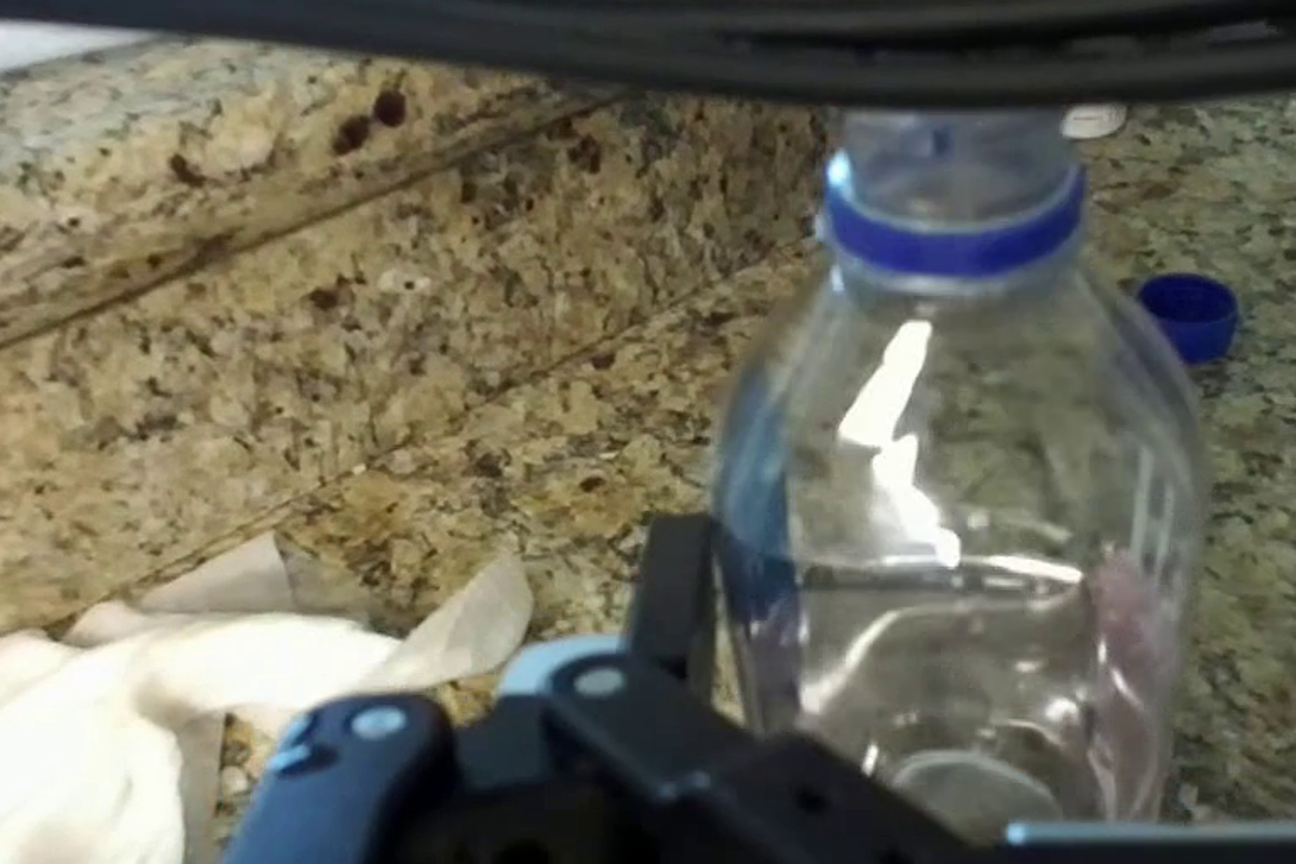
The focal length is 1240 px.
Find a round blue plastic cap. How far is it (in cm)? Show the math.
Position in the image: (1191, 303)
Edge pixels: (1169, 274), (1227, 351)
Apparent size = √((1227 − 1169)² + (351 − 274)²) = 96 px
Real size ≈ 3.1 cm
Depth = focal length × real size ÷ apparent size = 1240 × 3.1 ÷ 96 = 40.0 cm
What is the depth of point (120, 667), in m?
0.280
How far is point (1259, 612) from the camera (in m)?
0.310
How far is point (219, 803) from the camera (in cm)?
27.4
